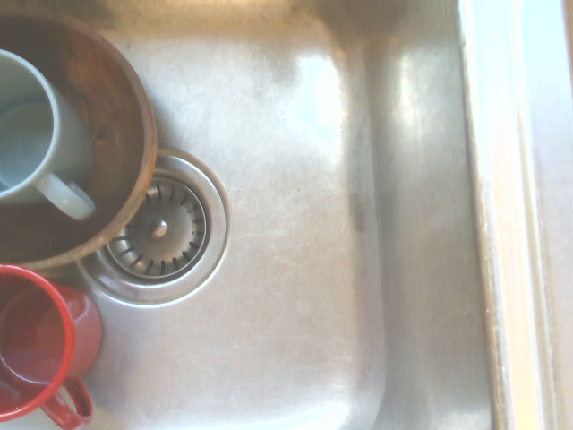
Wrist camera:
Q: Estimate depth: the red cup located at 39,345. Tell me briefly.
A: The camera sees the red cup located at 39,345 at a depth of 38.5 cm.
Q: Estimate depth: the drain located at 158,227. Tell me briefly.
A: The camera sees the drain located at 158,227 at a depth of 41.6 cm.
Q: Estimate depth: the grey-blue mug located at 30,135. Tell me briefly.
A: The camera sees the grey-blue mug located at 30,135 at a depth of 40.0 cm.
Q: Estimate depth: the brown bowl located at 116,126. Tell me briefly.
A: The camera sees the brown bowl located at 116,126 at a depth of 39.8 cm.
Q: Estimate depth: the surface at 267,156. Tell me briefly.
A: The camera sees the surface at 267,156 at a depth of 42.0 cm.
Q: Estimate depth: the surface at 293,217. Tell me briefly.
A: The camera sees the surface at 293,217 at a depth of 41.7 cm.
